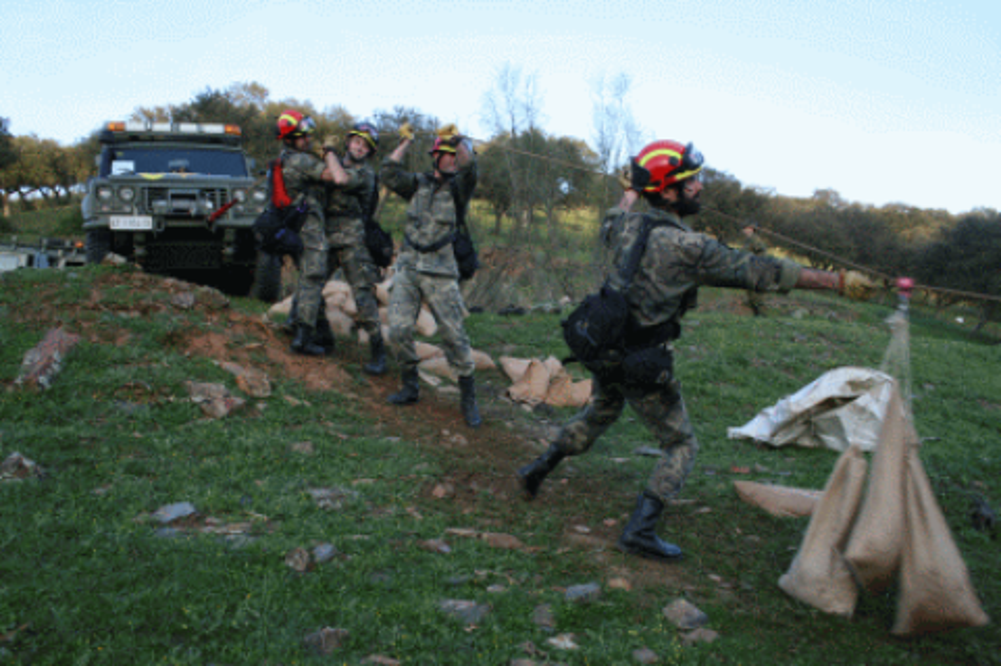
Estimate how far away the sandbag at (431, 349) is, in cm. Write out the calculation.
Edge pixels: (415, 350), (443, 350)
Actual span ~ 29.9 cm
Span in pixels = 443 - 415 = 28 px
Focal length ~ 760 px
Depth = focal length * actual span / span in pixels = 760 * 29.9 / 28 = 811.6 cm
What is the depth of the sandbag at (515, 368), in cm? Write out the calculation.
Edge pixels: (498, 360), (532, 360)
Actual span ~ 36.6 cm
Span in pixels = 532 - 498 = 34 px
Depth = focal length * actual span / span in pixels = 760 * 36.6 / 34 = 818.1 cm
